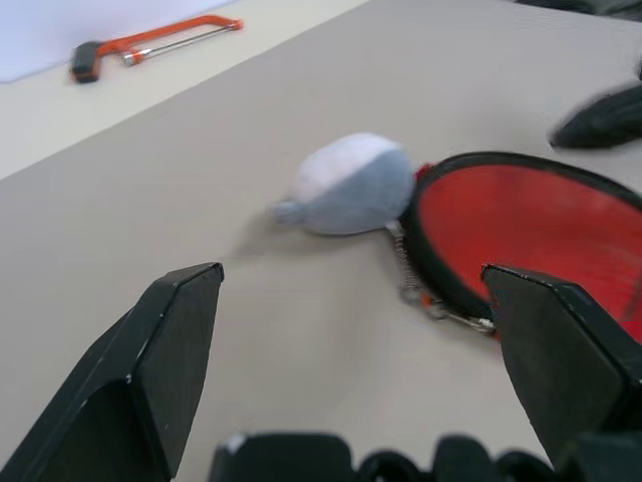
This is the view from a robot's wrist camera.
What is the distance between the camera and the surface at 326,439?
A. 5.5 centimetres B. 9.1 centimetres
A
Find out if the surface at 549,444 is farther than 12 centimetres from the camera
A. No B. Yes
A
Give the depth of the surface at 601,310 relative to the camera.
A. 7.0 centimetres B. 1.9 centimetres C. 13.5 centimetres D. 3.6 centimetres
A
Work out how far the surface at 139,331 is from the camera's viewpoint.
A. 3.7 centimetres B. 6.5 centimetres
B
